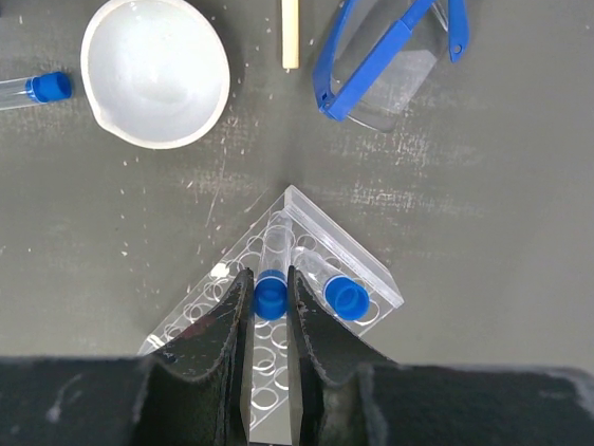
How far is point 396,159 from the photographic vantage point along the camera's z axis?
0.215 meters

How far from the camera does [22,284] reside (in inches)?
9.38

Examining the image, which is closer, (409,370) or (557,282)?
(409,370)

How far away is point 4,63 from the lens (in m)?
0.197

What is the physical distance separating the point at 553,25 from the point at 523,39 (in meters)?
0.014

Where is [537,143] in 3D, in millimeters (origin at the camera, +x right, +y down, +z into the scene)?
(122, -41, 213)

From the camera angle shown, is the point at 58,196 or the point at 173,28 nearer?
the point at 173,28

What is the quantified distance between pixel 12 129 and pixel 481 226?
254 millimetres

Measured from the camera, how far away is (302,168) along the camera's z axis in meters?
0.217

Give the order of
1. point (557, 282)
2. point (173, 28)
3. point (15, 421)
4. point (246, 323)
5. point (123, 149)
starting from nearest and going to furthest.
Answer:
point (15, 421)
point (246, 323)
point (173, 28)
point (123, 149)
point (557, 282)

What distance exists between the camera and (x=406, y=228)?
0.229m

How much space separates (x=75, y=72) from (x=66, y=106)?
18 millimetres

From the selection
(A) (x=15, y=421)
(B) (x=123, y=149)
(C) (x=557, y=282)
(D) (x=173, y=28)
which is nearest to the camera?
(A) (x=15, y=421)

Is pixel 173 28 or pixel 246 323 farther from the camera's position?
pixel 173 28

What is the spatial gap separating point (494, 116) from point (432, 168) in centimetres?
3.8

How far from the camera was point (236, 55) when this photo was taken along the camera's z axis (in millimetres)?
197

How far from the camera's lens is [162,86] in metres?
0.188

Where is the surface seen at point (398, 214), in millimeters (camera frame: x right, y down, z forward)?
(55, -5, 226)

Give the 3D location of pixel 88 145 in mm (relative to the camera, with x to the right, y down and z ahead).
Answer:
(-109, -40, 211)

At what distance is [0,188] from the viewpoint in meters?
0.218

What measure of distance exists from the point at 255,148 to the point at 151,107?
2.11 inches

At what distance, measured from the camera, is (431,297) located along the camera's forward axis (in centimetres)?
24.3

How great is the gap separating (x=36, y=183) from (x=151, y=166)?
65 millimetres
